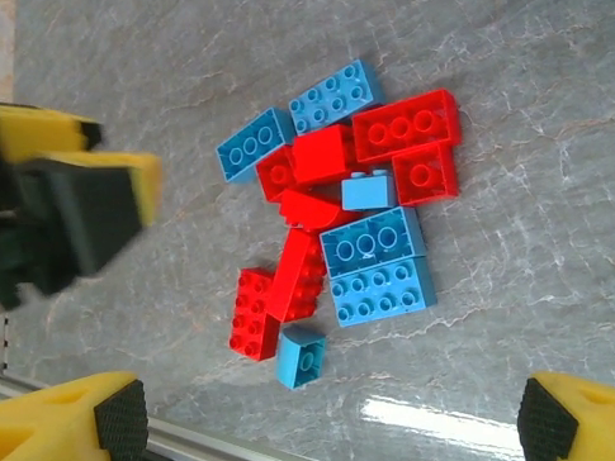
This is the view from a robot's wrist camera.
In the robot's view, is the red lego @ x=424, y=119 narrower than 0.02 m? (Y/N)
N

I'm curious, is the small blue lego @ x=348, y=91 narrower than 0.02 m? (Y/N)
N

As the camera sees it, how much left or right, up or down, and forward or back does the red lego @ x=424, y=119 need to travel to get to the small blue lego @ x=348, y=91?
Left: 0.045 m, then up: 0.024 m, then forward: 0.032 m

